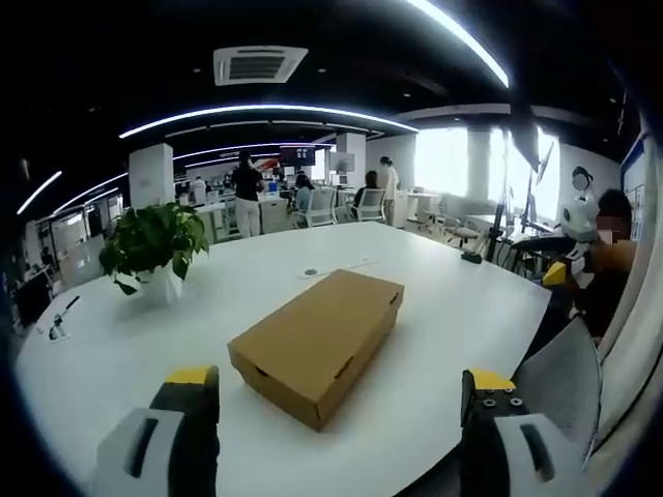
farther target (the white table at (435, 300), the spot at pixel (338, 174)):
the spot at pixel (338, 174)
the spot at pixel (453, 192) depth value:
4.14 m
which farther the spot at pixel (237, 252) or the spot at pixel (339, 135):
the spot at pixel (339, 135)
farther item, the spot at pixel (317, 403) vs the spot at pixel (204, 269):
the spot at pixel (204, 269)
